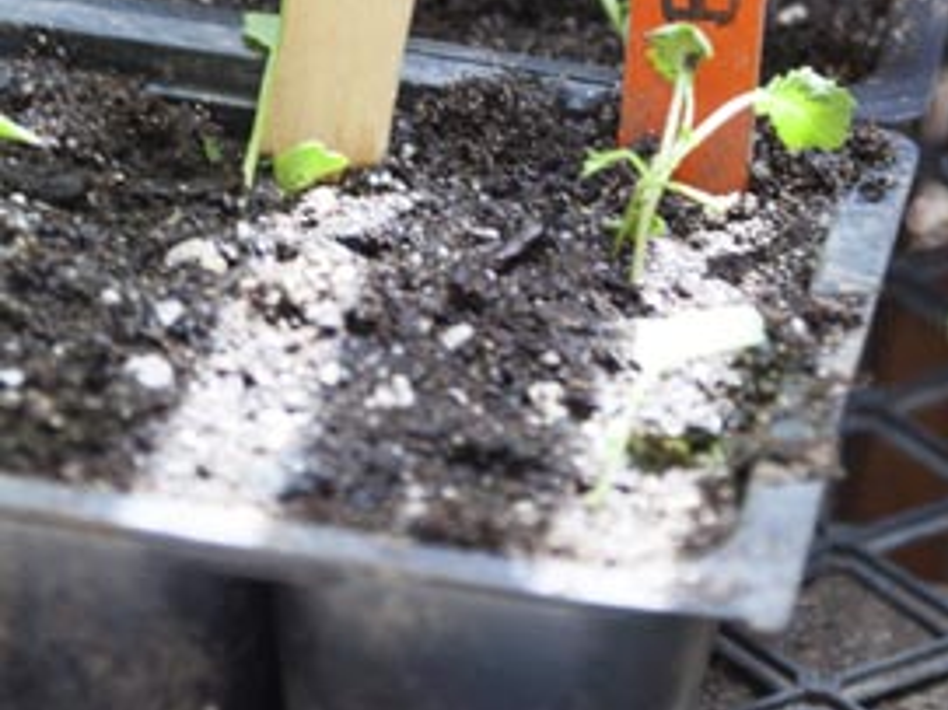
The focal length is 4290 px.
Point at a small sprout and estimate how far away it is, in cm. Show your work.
Position in the image: (683, 134)
Edge pixels: (585, 176), (816, 71)
Span in pixels = sqrt((816 - 585)^2 + (176 - 71)^2) = 254 px
True span: about 3.8 cm
Depth = focal length * true span / span in pixels = 4290 * 3.8 / 254 = 64.2 cm
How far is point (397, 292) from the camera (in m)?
0.624
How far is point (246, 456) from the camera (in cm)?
59.0
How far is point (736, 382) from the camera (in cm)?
60.9
